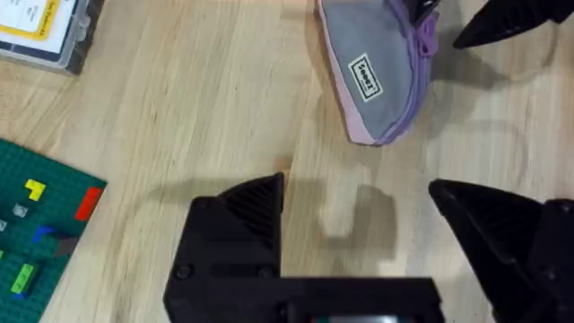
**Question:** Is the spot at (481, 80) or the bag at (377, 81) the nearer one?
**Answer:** the bag at (377, 81)

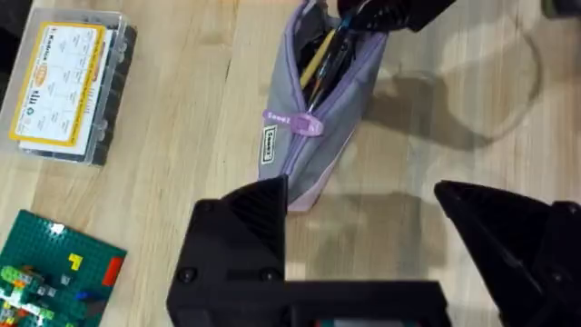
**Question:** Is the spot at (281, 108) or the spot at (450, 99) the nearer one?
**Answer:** the spot at (281, 108)

